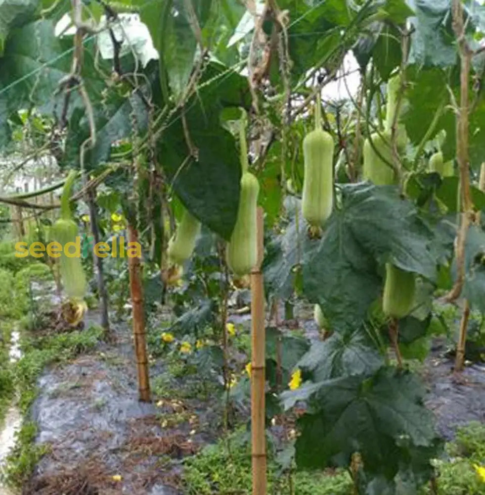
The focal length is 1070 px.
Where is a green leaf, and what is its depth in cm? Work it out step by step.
Position in the image: (212, 149)
Edge pixels: (204, 223), (210, 63)
Size in pixels = sqrt((210 - 204)**2 + (223 - 63)**2) = 160 px
Real size ~ 30.9 cm
Depth = focal length * real size / size in pixels = 1070 * 30.9 / 160 = 206.6 cm
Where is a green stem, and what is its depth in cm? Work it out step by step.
Position in the image: (428, 133)
Edge pixels: (413, 167), (443, 101)
Size in pixels = sqrt((443 - 413)**2 + (167 - 101)**2) = 72 px
Real size ~ 16.0 cm
Depth = focal length * real size / size in pixels = 1070 * 16.0 / 72 = 237.8 cm
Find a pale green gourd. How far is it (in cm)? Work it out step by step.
Position in the image: (245, 219)
Edge pixels: (241, 275), (243, 120)
Size in pixels = sqrt((243 - 241)**2 + (275 - 120)**2) = 155 px
Real size ~ 30.1 cm
Depth = focal length * real size / size in pixels = 1070 * 30.1 / 155 = 207.8 cm
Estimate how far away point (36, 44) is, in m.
2.076
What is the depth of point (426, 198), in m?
2.433
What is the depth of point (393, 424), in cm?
272.1
